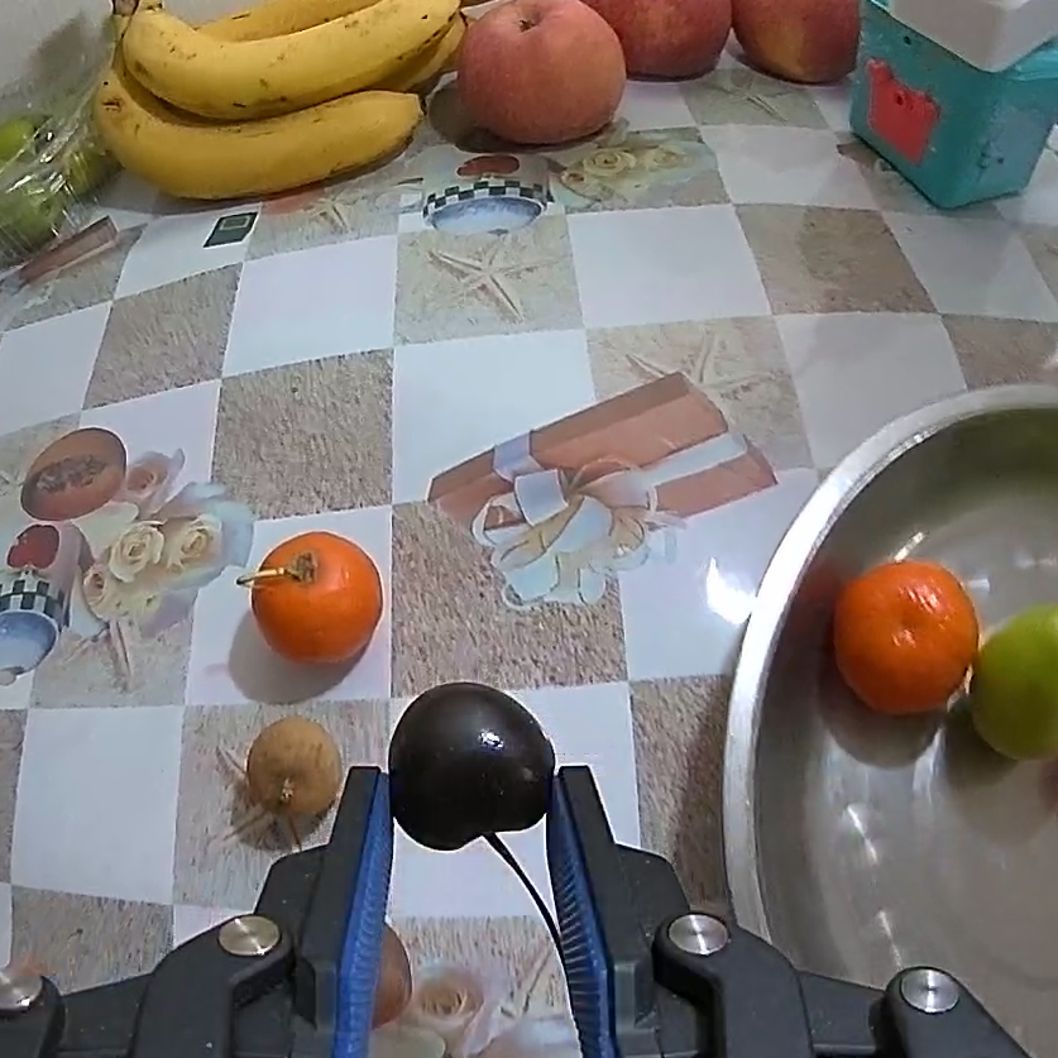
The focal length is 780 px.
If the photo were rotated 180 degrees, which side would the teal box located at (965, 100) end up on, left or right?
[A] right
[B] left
[B]
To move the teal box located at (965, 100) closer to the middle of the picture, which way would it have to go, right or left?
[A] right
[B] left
[B]
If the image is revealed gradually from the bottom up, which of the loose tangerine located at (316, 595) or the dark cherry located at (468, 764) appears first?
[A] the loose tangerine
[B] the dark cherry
[B]
